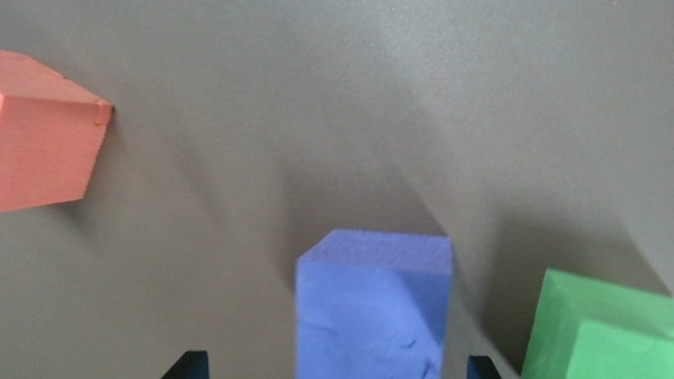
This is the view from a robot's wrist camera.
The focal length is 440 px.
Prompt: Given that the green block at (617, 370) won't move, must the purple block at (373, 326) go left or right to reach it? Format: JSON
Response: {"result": "right"}

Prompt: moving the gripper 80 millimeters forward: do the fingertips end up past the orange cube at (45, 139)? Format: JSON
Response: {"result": true}

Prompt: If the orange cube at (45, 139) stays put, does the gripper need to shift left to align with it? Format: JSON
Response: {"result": true}

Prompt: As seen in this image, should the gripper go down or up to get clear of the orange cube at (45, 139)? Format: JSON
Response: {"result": "down"}

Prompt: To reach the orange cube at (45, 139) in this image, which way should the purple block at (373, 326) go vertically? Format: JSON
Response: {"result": "up"}

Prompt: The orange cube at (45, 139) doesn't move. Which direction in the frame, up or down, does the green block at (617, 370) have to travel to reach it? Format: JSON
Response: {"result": "up"}

